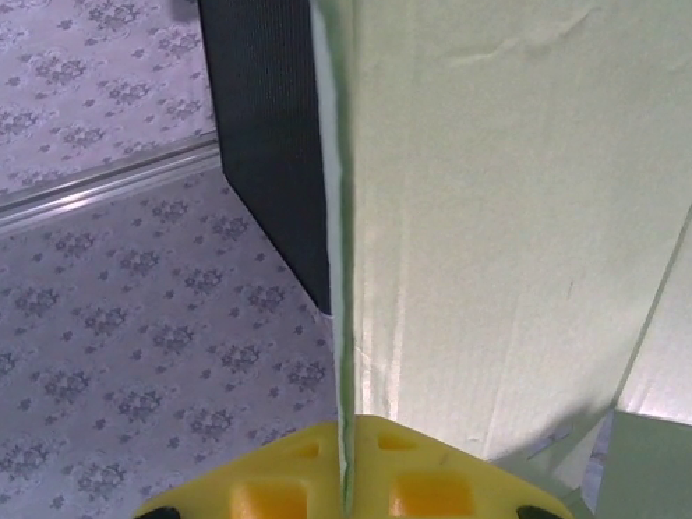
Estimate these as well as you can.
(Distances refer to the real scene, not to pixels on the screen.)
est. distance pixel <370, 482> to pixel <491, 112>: 0.091 m
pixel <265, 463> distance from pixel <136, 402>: 0.634 m
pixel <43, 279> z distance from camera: 0.684 m
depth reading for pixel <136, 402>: 0.646 m
